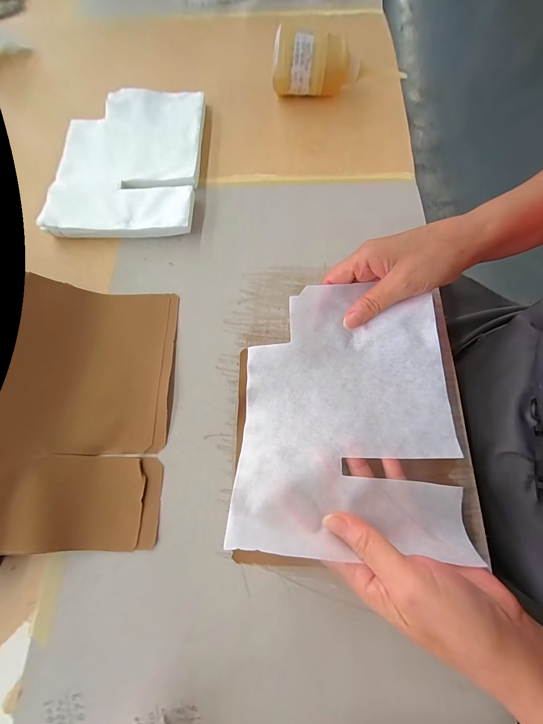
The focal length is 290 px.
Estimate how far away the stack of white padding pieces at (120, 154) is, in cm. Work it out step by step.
Edges: (50, 185), (198, 184)
Actual size ≈ 19.0 cm
Apparent size = √((198 − 50)² + (185 − 184)²) = 148 px
Distance = focal length × actual size ÷ apparent size = 290 × 19.0 ÷ 148 = 37.2 cm
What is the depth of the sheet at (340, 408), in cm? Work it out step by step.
Edges: (356, 283), (356, 562)
Actual size ≈ 23.6 cm
Apparent size = 562 − 283 = 279 px
Distance = focal length × actual size ÷ apparent size = 290 × 23.6 ÷ 279 = 24.5 cm
